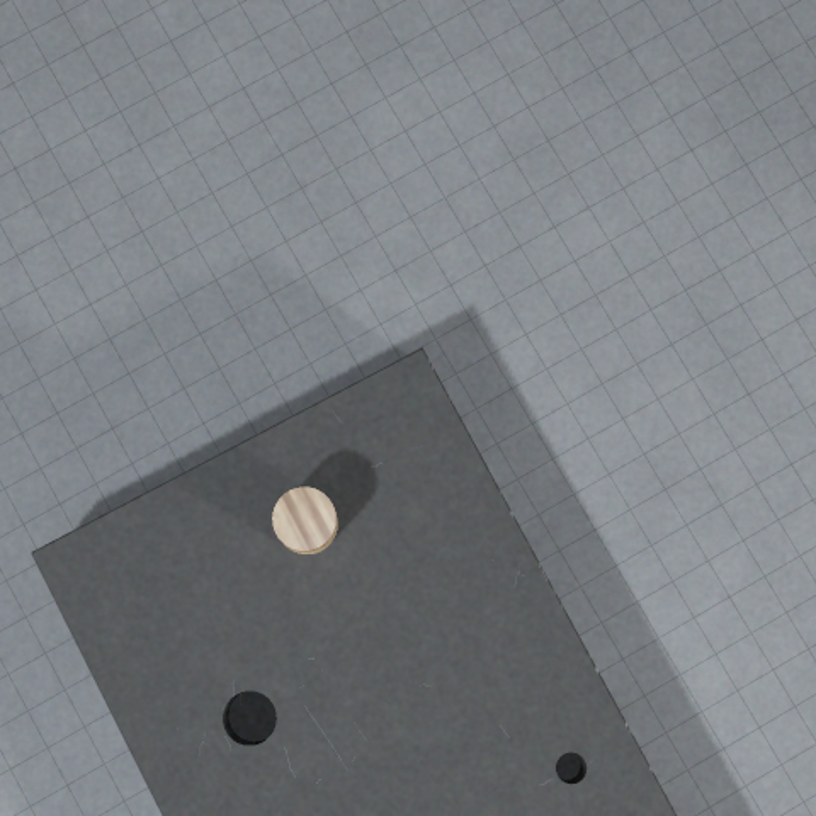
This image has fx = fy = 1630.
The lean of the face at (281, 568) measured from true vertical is 90 deg.
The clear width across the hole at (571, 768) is 0.3 inches.
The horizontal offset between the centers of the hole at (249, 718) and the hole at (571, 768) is 3.1 inches.
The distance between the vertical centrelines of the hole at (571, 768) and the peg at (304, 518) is 3.4 inches.
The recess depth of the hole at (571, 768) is 0.5 inches.
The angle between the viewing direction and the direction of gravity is 8 deg.
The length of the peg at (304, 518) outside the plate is 0.7 inches.
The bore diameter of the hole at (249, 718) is 0.5 inches.
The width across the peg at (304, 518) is 0.6 inches.
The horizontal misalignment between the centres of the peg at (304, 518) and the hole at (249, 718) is 1.9 inches.
